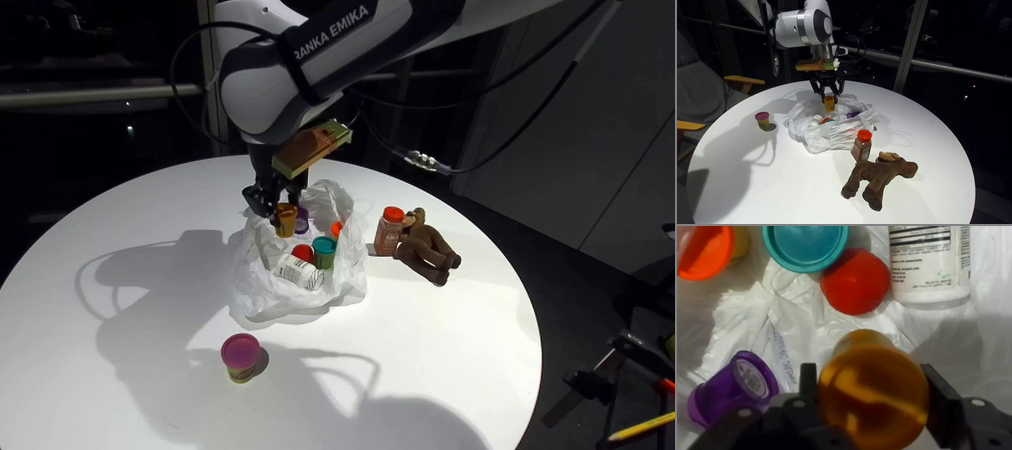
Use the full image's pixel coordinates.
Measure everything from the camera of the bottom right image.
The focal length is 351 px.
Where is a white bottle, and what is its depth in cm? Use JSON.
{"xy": [928, 244], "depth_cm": 19.6}
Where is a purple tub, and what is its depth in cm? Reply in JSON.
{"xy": [729, 387], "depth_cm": 25.4}
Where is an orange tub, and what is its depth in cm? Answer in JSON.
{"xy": [874, 397], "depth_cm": 14.6}
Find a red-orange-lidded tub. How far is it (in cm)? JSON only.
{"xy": [705, 244], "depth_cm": 21.3}
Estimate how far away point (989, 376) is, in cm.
24.7
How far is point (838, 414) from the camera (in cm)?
14.8
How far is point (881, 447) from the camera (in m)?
0.147
